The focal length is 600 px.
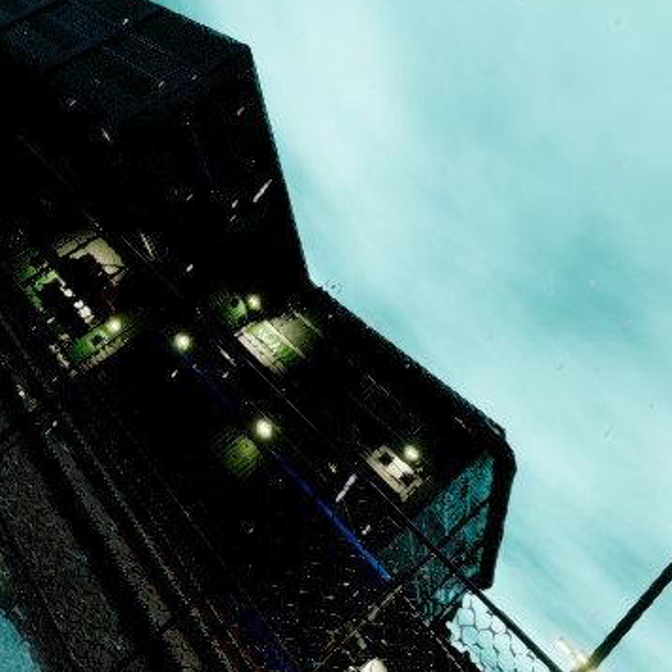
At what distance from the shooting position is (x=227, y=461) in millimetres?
24125

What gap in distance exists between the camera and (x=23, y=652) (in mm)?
3254

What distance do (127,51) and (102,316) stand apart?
17796 mm

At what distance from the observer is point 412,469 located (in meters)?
31.4

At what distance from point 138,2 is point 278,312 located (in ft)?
64.6

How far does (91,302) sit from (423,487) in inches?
744

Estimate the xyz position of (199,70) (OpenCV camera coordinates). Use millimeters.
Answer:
(-6347, -12099, 27215)

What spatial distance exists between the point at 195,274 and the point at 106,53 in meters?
12.1

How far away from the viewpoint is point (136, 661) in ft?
14.6

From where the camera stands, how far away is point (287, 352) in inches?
1466

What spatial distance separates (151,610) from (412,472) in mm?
23748

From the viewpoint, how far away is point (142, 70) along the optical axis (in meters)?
28.5

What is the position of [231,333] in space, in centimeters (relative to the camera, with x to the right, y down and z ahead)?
(-616, -18, 3440)

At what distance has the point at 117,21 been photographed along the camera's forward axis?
107 feet

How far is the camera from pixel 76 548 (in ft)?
16.5

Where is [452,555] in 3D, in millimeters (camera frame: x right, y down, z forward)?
(7637, 14820, 41280)

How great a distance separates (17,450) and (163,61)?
28.2 m

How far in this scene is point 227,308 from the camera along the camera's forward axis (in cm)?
3658
